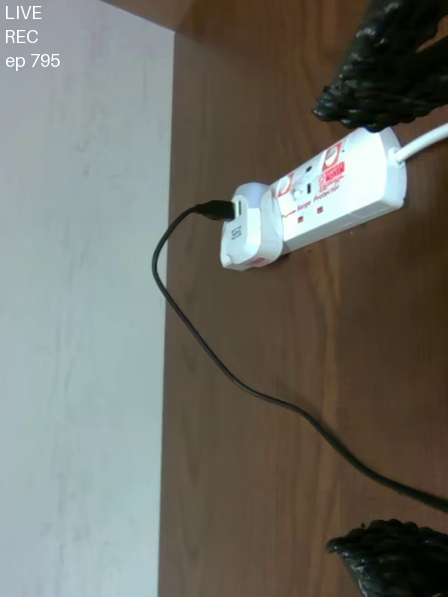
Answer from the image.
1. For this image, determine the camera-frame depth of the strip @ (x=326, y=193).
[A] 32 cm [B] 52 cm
[A]
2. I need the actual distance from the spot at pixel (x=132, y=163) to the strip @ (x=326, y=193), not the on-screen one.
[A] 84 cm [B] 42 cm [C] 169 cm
[B]
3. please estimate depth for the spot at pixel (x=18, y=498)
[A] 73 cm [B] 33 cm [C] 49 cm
[C]
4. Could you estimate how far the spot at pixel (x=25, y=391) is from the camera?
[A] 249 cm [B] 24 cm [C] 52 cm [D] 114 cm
[C]
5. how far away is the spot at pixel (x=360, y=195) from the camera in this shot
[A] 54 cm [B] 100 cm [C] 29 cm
[C]
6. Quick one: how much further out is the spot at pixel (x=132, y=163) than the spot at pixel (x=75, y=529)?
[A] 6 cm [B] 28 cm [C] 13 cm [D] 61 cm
[C]
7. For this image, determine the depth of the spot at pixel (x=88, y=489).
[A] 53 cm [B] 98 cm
[A]
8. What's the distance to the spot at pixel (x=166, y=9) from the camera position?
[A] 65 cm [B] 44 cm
[A]
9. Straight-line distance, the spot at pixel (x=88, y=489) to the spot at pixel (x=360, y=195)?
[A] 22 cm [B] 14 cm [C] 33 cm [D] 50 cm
[D]
